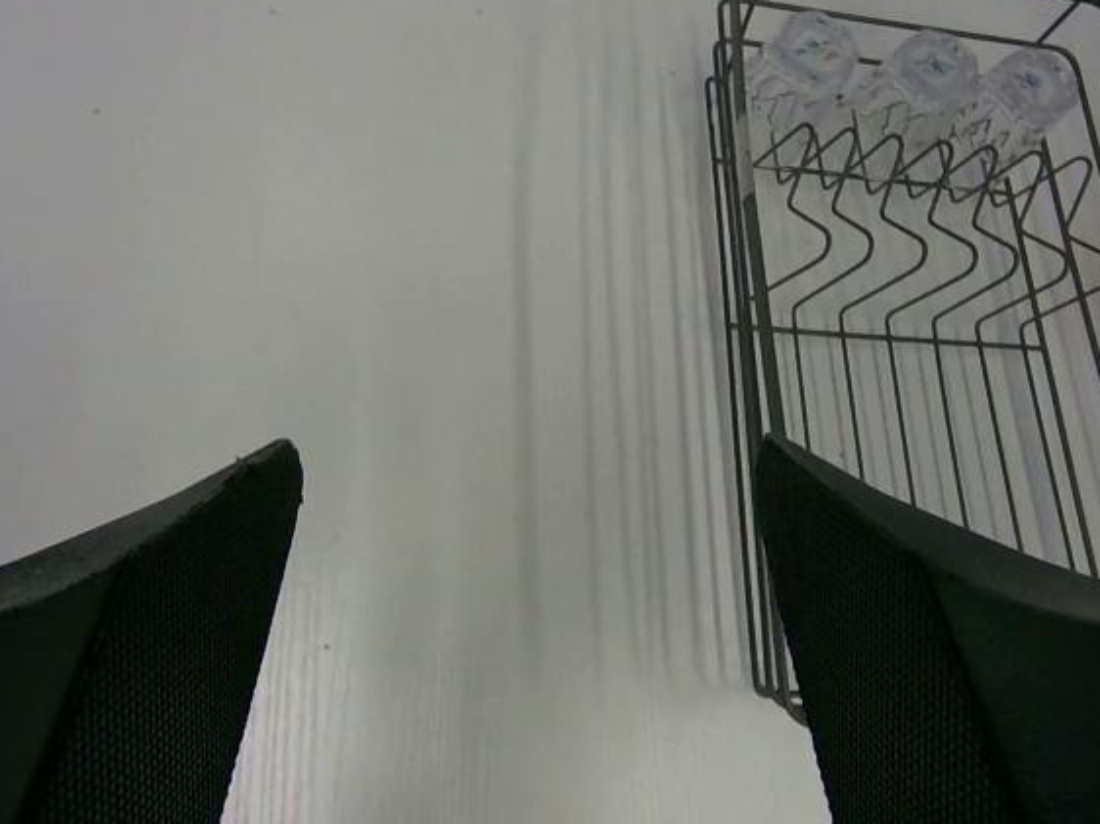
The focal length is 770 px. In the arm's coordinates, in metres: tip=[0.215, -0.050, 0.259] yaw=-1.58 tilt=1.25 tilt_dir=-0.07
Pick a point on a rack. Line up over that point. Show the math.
Rack: at (942, 335)
Going straight down, the gripper lands at: (437, 572)
Offset right in the picture ≈ 0.308 m
Offset up in the picture ≈ 0.147 m
Picture right, in the arm's axes = (cos(yaw), sin(yaw)) = (cos(-1.58), sin(-1.58)) = (-0.009, -1.000)
Picture up, in the arm's axes = (-sin(yaw), cos(yaw)) = (1.000, -0.009)
Move = offset right × picture right + offset up × picture up = 0.308 × (-0.009, -1.000) + 0.147 × (1.000, -0.009) = (0.144, -0.309) m
Goal = tip + move = (0.215, -0.050) + (0.144, -0.309) = (0.359, -0.359) m
Distance to move = √(0.144² + (-0.309)²) = 0.341 m
Lined up already (within 0.02 m)? 0.341 ≥ 0.02, so no
